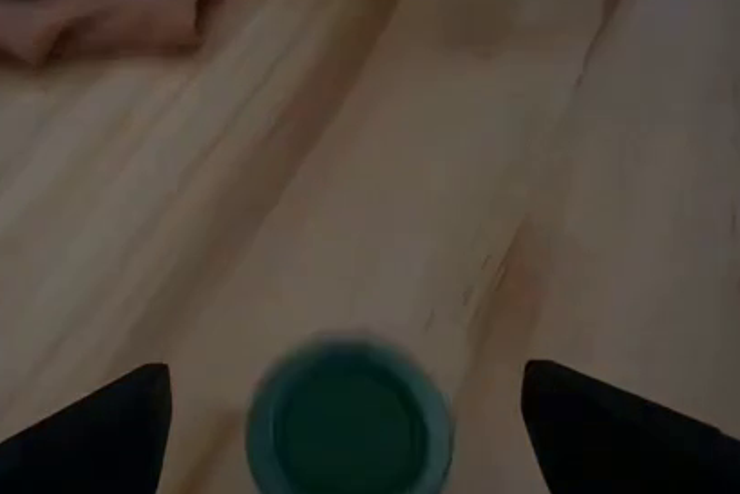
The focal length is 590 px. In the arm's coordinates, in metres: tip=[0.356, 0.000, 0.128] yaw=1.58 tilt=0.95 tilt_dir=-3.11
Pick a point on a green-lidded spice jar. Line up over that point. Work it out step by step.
Green-lidded spice jar: pixel (351, 438)
Where the gripper would land: (346, 434)
Gap right in the image ~ 0.001 m
Gap up in the image ~ 0.000 m
Image right, in the arm's axes = (cos(yaw), sin(yaw)) = (cos(1.58), sin(1.58)) = (-0.009, 1.000)
Image up, in the arm's axes = (-sin(yaw), cos(yaw)) = (-1.000, -0.009)
Move = gap right * image right + gap up * image up = 0.001 * (-0.009, 1.000) + 0.000 * (-1.000, -0.009) = (0.000, 0.001) m
Target = tip + move = (0.356, 0.000) + (0.000, 0.001) = (0.356, 0.001) m
Distance to move = sqrt(0.000**2 + 0.001**2) = 0.001 m
Already lined up (within 0.02 m)? 0.001 < 0.02, so yes
